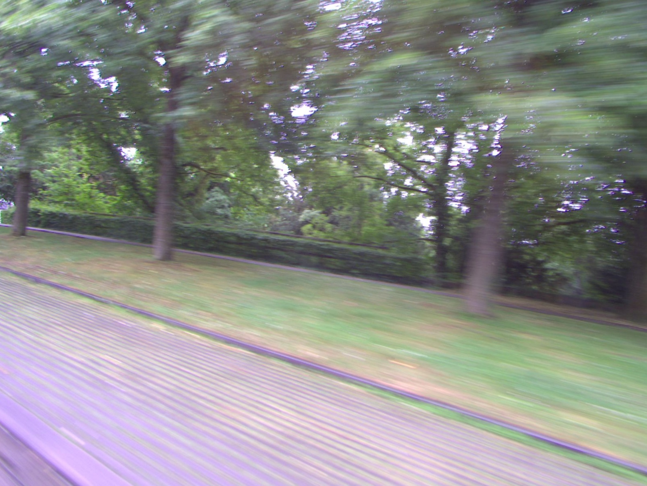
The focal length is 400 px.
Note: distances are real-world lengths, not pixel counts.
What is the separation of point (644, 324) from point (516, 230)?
29.4ft

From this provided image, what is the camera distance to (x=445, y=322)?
22.2 ft

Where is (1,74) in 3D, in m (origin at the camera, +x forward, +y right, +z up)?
(5.63, -4.30, 2.17)

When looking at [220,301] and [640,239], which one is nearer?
[220,301]

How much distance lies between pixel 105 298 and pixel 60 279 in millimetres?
2039

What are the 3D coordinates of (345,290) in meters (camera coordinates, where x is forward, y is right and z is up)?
(8.89, 0.49, -1.04)

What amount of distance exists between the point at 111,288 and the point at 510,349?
7148 mm

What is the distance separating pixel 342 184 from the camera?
891 inches

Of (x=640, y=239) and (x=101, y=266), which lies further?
(x=640, y=239)

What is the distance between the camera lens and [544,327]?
739 cm

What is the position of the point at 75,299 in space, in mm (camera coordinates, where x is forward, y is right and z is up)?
(7153, -4311, -950)

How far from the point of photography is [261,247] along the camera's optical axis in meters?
16.1

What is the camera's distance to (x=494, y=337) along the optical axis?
6.04 metres

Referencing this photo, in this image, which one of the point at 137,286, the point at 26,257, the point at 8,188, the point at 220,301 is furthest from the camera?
the point at 8,188

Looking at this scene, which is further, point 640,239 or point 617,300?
point 617,300

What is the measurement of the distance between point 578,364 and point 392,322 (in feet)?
8.68

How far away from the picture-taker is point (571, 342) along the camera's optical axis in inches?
239

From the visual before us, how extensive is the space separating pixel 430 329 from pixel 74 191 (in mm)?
23624

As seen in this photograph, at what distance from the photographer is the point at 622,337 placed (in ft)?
25.8

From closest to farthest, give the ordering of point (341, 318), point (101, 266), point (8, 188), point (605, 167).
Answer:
point (605, 167), point (341, 318), point (101, 266), point (8, 188)

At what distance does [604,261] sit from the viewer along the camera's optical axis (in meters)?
20.6

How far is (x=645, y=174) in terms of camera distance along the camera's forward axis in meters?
4.34

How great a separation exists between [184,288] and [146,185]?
1800cm
